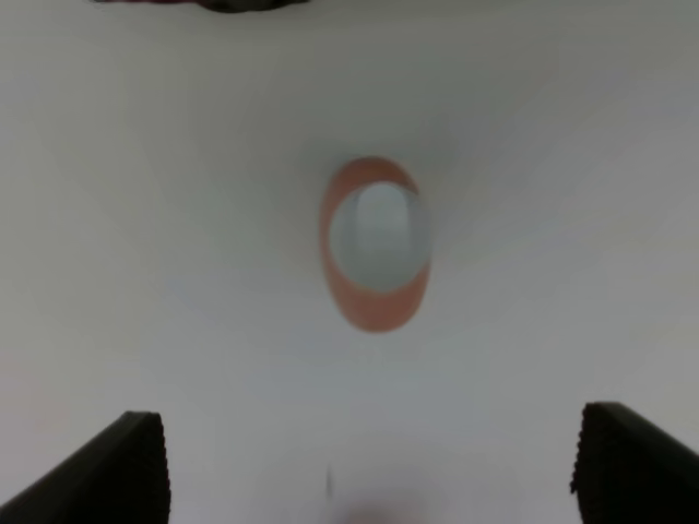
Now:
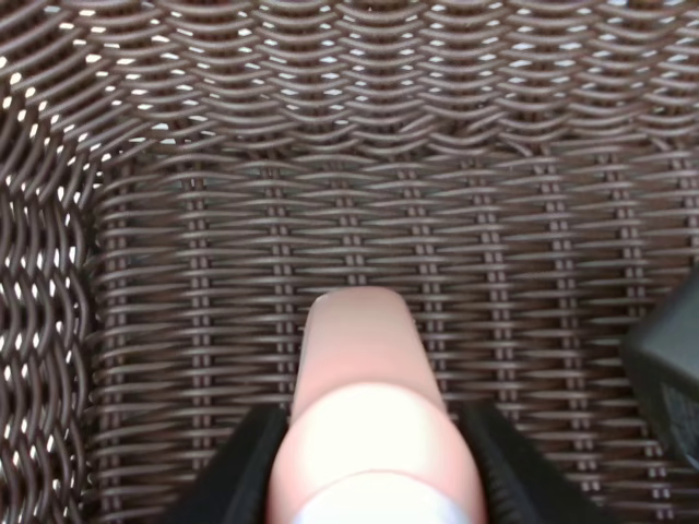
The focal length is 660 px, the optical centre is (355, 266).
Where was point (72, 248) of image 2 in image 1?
out of view
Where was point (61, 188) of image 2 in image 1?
out of view
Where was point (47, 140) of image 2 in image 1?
out of view
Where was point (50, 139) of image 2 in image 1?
out of view
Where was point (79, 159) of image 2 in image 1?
out of view
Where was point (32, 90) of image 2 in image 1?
out of view
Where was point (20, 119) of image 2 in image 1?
out of view
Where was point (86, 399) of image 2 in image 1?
out of view
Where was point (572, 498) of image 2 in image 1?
on the gripper
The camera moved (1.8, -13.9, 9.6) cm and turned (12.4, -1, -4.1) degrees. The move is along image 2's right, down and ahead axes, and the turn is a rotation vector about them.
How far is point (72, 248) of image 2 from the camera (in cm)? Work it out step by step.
Same point in image 1: out of view, so can't triangulate
Depth ≈ 19.2 cm
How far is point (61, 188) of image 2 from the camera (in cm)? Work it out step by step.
Same point in image 1: out of view, so can't triangulate
Depth ≈ 19.1 cm
